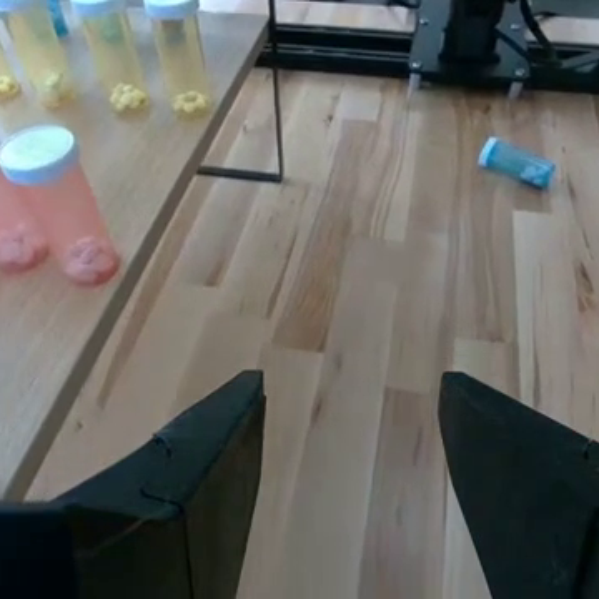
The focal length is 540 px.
Q1. Imagine wiping the image blank with a sideways stroke beginning at the right border. Does the white cap seen at [37, 155] vanish ahead of the centre point?
(A) yes
(B) no
A1. B

Q2. Splitting the picture with one vertical line so the yellow bottle seen at [178, 30] and the white cap seen at [37, 155] land on different sides, which side gets the yellow bottle seen at [178, 30]: right or left?
(A) right
(B) left
A2. A

Q3. If a depth image from this camera shows near things brighter, would the yellow bottle seen at [178, 30] appear darker than the white cap seen at [37, 155]?
(A) no
(B) yes
A3. B

Q4. First claim: the white cap seen at [37, 155] is not nearer the camera than the yellow bottle seen at [178, 30]. Second claim: the yellow bottle seen at [178, 30] is not nearer the camera than the white cap seen at [37, 155]. Which is accurate, the second claim or the first claim?
(A) the second claim
(B) the first claim
A4. A

